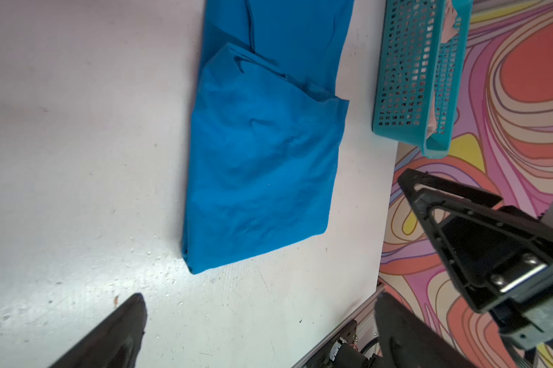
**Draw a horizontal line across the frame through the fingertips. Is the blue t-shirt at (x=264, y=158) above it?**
yes

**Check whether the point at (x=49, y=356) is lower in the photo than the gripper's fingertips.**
yes

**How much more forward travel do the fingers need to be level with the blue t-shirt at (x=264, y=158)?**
roughly 20.1 cm

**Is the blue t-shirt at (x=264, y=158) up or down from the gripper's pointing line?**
down

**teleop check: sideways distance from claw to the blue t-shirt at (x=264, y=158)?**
right 0.8 cm

